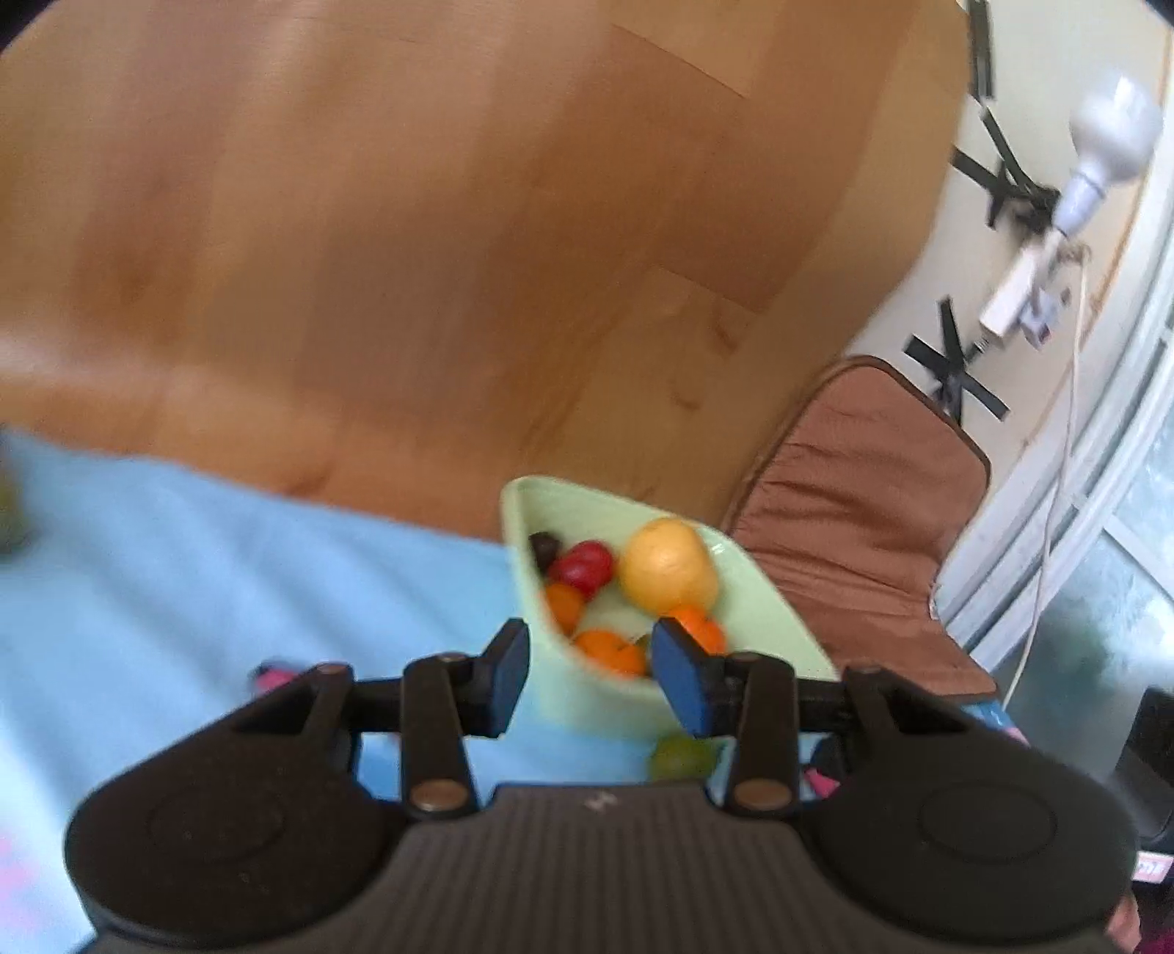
Query: Measured from the camera, is the yellow fruit at [666, 568] farther or closer than the bowl at [593, 700]?
Result: farther
Query: In camera terms, the target is the orange at [564, 601]: what left/right, up/down and forward/back move should the bowl at [593, 700] make to get there? Give it in cm.
Result: left: 1.5; up: 3.1; forward: 5.6
Query: Is the yellow fruit at [666, 568] too wide to be grasped by fingers that can open only to 2.7 centimetres? Reply YES or NO.
Result: YES
